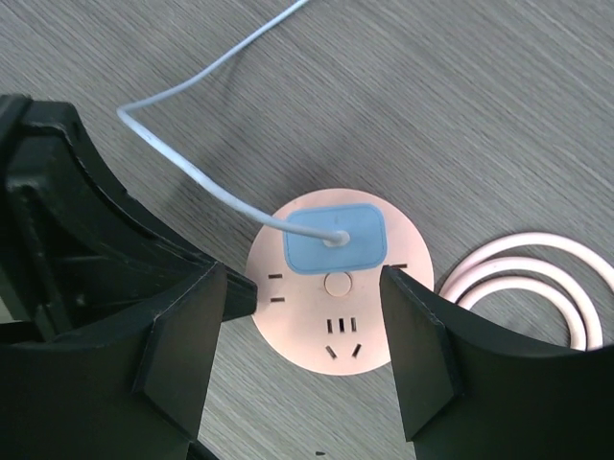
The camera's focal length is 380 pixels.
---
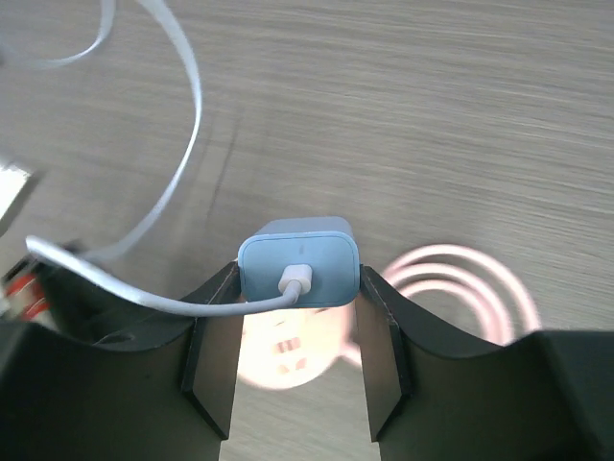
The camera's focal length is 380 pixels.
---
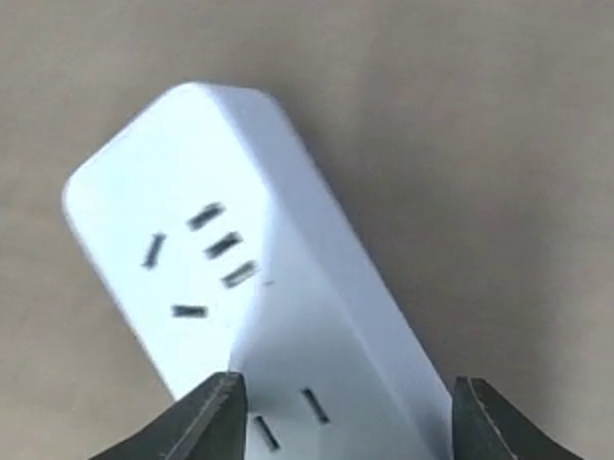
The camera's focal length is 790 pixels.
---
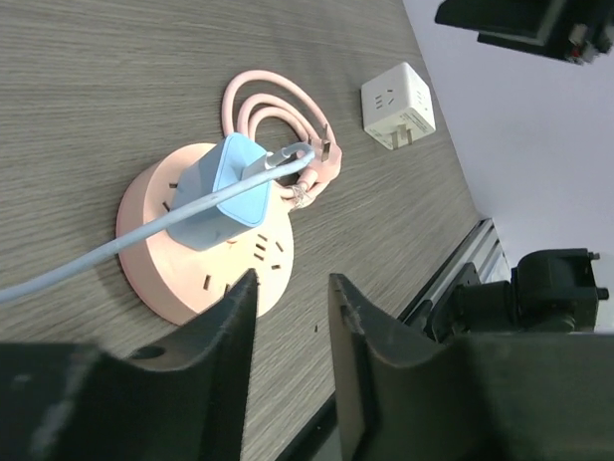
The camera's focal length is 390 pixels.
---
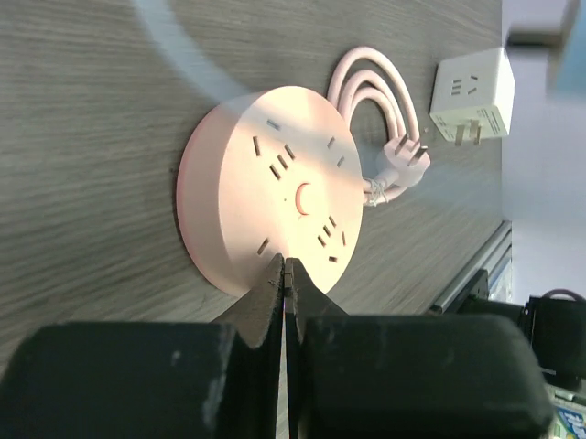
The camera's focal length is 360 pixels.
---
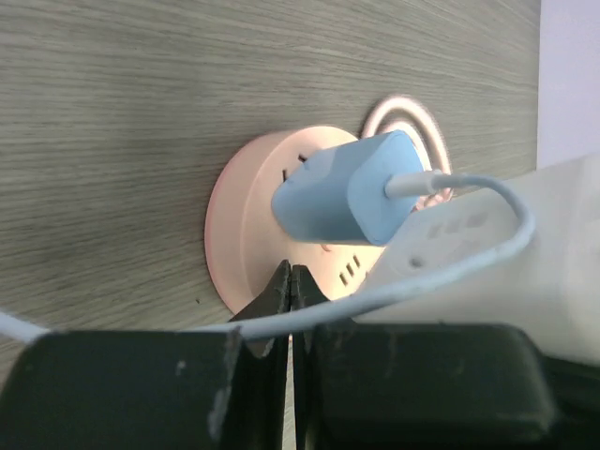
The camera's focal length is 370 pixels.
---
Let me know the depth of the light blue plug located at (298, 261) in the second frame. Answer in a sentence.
Looking through the camera, the light blue plug located at (298, 261) in the second frame is about 130 mm away.
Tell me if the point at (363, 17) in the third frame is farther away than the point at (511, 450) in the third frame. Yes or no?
Yes.
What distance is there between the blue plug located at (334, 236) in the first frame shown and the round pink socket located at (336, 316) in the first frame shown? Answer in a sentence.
The vector from the blue plug located at (334, 236) in the first frame shown to the round pink socket located at (336, 316) in the first frame shown has a length of 67 mm.
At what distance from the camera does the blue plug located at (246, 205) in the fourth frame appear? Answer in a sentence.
The blue plug located at (246, 205) in the fourth frame is at a depth of 165 mm.
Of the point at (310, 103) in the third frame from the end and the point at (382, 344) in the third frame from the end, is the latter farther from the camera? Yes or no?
No.
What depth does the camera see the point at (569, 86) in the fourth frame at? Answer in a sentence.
The point at (569, 86) in the fourth frame has a depth from the camera of 602 mm.
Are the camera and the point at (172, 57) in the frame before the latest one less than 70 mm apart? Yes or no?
No.
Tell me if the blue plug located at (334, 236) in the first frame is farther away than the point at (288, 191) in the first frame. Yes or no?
No.
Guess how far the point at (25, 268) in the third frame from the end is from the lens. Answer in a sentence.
Relative to the camera, the point at (25, 268) in the third frame from the end sits at a depth of 160 mm.
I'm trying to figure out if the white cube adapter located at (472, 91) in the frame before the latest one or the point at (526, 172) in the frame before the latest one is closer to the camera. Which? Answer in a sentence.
Comparing the white cube adapter located at (472, 91) in the frame before the latest one and the point at (526, 172) in the frame before the latest one, the smaller distance from the camera belongs to the white cube adapter located at (472, 91) in the frame before the latest one.
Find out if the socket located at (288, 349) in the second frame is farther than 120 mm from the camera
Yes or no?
Yes.
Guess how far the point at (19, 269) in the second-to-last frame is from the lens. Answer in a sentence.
The estimated depth of the point at (19, 269) in the second-to-last frame from the camera is 108 mm.
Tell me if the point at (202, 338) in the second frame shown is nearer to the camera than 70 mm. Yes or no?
No.
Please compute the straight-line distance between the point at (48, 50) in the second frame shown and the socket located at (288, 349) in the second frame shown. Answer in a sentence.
A straight line from the point at (48, 50) in the second frame shown to the socket located at (288, 349) in the second frame shown would be 390 mm long.
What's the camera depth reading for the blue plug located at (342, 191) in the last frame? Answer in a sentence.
The camera's distance to the blue plug located at (342, 191) in the last frame comes out to 119 mm.
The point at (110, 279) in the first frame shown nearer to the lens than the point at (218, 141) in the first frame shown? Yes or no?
Yes.
